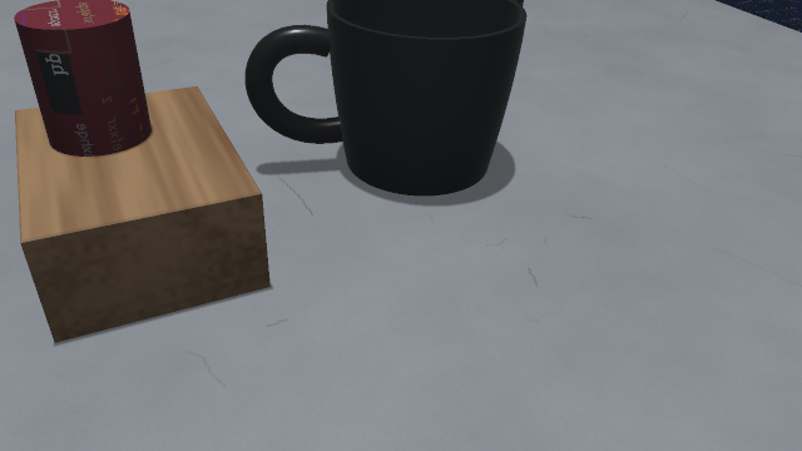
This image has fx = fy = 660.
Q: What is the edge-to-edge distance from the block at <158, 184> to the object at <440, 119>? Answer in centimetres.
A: 1.5
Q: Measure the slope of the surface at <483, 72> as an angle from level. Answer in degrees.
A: 86
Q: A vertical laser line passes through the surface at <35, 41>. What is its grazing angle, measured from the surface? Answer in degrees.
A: 0
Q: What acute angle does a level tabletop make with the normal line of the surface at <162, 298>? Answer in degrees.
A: 0
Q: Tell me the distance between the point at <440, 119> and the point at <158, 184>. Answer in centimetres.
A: 9.5
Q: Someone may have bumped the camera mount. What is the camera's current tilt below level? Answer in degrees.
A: 34
